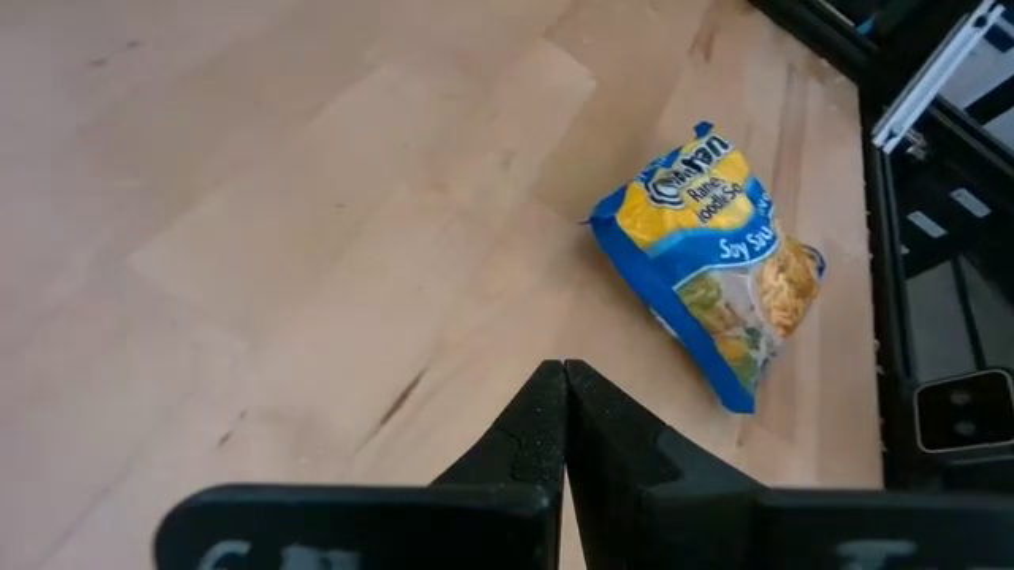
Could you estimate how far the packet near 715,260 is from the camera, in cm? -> 23 cm.
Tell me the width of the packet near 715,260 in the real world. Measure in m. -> 0.11 m.
